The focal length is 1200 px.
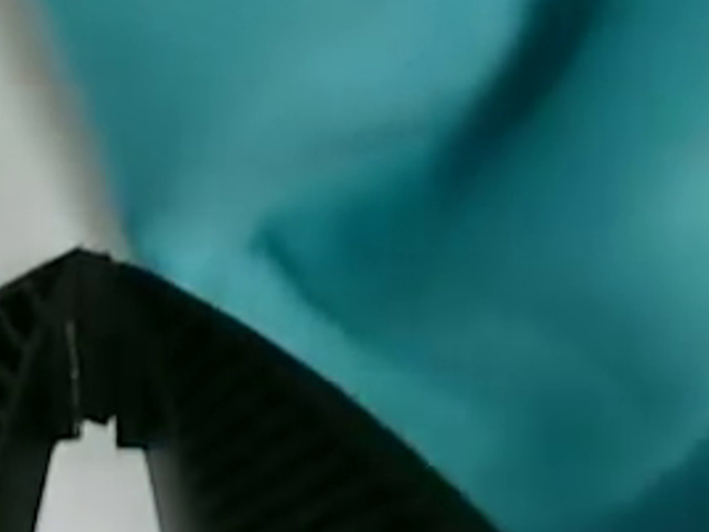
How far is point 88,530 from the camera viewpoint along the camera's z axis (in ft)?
0.528

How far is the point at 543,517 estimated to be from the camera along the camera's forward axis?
163 mm

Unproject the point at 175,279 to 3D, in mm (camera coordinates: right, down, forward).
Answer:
(-20, 2, 139)

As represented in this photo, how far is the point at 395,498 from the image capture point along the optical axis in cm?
9.8

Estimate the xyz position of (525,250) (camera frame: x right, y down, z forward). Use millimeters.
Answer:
(19, -2, 145)

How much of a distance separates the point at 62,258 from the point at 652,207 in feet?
0.215

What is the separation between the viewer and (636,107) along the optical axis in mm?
136

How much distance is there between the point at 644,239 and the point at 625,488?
35 mm

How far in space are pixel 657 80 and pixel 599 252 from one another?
21 millimetres

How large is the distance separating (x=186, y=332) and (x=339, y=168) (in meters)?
0.030

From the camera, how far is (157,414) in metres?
0.109

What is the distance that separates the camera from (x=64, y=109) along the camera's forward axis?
0.429ft

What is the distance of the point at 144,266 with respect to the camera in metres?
0.141

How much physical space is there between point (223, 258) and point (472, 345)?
0.107ft

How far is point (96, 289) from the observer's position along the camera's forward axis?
0.123 meters

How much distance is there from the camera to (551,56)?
0.441 ft

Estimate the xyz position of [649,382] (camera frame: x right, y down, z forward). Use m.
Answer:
(0.034, 0.013, 0.154)

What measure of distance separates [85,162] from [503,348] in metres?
0.055
